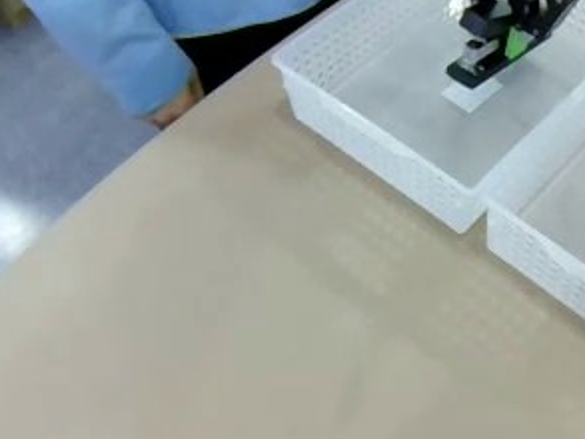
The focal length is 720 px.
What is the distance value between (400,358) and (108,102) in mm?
1663

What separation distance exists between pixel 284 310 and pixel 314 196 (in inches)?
4.21

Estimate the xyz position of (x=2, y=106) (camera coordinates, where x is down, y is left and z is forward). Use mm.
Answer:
(-352, 883, 2075)

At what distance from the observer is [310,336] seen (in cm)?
54.2

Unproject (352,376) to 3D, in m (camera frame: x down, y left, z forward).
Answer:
(0.114, -0.042, 0.520)

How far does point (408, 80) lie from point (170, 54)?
239mm

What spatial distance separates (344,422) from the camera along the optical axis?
1.646 ft

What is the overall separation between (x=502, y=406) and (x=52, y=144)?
1711mm

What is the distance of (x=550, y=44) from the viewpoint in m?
0.68

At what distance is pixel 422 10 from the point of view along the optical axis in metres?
0.70

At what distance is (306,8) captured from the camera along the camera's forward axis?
821 mm

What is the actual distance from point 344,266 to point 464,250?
0.317ft

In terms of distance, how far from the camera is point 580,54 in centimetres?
67.1

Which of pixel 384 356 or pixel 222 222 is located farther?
pixel 222 222

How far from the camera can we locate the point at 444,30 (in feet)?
2.31

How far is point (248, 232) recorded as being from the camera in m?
0.60

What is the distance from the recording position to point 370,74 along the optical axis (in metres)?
0.68

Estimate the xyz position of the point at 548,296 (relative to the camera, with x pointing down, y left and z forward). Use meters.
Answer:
(0.058, -0.197, 0.536)

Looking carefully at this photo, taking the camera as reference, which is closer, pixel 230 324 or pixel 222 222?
pixel 230 324

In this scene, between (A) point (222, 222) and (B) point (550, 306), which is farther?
(A) point (222, 222)

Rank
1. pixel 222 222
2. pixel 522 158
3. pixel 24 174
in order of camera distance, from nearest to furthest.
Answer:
pixel 522 158 < pixel 222 222 < pixel 24 174

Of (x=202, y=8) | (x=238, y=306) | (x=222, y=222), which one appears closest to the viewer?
(x=238, y=306)

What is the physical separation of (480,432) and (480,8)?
0.34 meters
